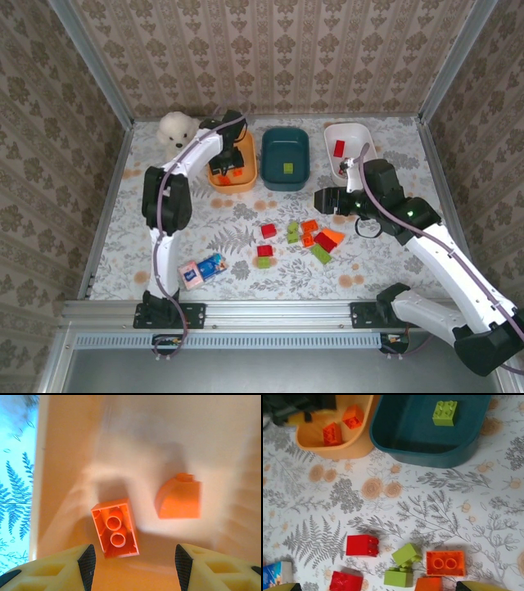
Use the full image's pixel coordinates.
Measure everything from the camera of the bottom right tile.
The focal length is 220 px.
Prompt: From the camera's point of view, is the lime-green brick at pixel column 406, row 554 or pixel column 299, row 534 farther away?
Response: Pixel column 299, row 534.

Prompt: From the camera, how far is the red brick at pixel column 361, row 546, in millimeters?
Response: 330 mm.

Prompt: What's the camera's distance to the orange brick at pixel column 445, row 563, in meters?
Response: 0.289 m.

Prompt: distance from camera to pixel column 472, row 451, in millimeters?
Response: 325 mm.

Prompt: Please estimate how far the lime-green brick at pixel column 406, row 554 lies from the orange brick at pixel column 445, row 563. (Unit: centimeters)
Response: 5.2 cm.

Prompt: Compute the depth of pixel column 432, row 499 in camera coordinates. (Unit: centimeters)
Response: 34.6 cm.

